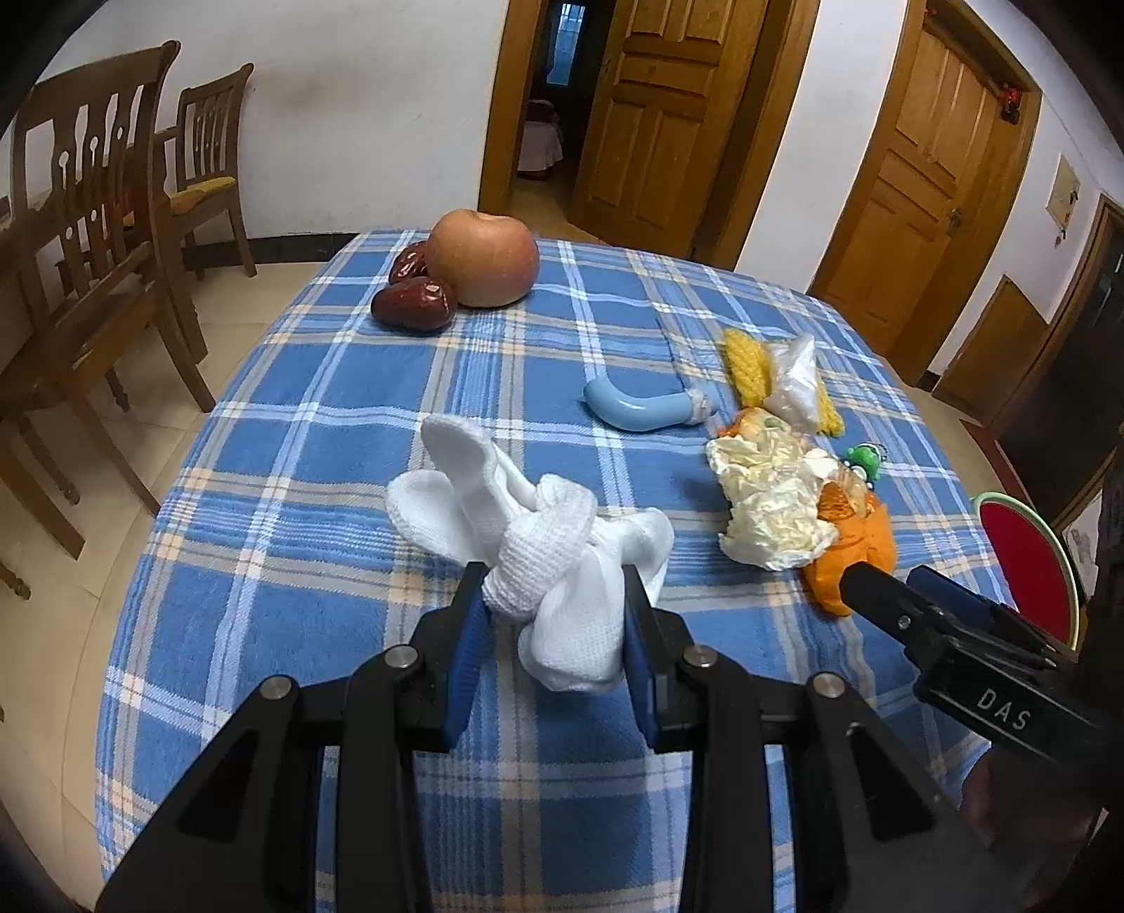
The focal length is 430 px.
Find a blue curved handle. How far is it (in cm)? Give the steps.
Location: (630, 414)
Endpoints: (583, 397), (699, 418)
Apparent size = √((699 − 583)² + (418 − 397)²) = 118 px
True size ≈ 6.2 cm
Distance = focal length × true size / apparent size = 430 × 6.2 / 118 = 22.6 cm
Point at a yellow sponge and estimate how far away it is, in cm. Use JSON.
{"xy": [747, 356], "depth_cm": 26.0}
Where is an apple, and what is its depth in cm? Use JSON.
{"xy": [485, 258], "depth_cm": 23.8}
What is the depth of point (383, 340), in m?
0.236
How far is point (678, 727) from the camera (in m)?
0.063
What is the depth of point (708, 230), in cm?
146.0
